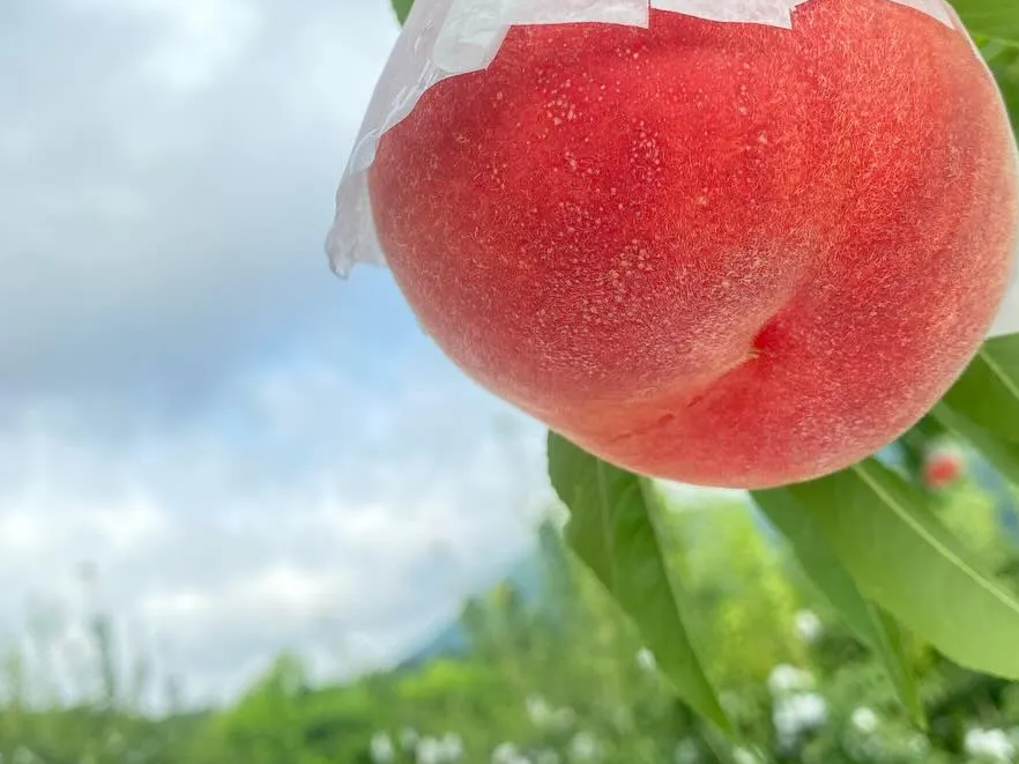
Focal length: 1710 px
| the peach at pixel <713, 232> width, estimated (metres) | 0.084 |
| closer: the green leaf at pixel <951, 590> or the peach at pixel <713, 232> | peach |
